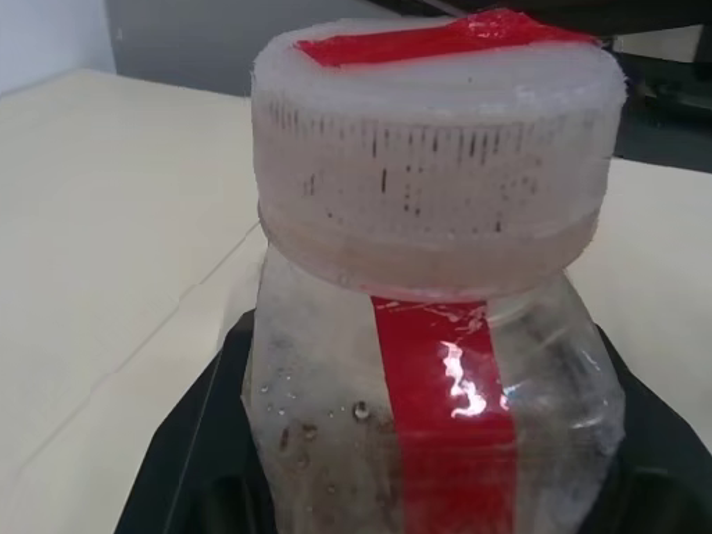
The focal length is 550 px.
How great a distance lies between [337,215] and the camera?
0.056 m

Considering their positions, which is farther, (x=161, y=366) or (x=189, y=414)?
(x=161, y=366)

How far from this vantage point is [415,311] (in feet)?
0.198

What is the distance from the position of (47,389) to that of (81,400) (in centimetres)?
2.0

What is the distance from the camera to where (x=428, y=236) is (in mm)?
56

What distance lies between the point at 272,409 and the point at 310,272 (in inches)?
0.62

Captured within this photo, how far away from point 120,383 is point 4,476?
0.065 metres

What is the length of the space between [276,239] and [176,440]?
26 mm

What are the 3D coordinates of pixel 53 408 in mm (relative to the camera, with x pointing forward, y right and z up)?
(268, -149, -70)

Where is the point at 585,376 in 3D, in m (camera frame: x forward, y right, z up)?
(0.061, 0.025, -0.012)

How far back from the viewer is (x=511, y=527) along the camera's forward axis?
60 mm

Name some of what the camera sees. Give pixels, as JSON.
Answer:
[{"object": "cap", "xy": [433, 153]}]

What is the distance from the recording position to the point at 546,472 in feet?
0.189

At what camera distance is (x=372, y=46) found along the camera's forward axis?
0.061 metres

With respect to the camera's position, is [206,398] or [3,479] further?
[3,479]

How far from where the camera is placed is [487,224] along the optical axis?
0.055 meters

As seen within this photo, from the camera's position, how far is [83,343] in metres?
0.307
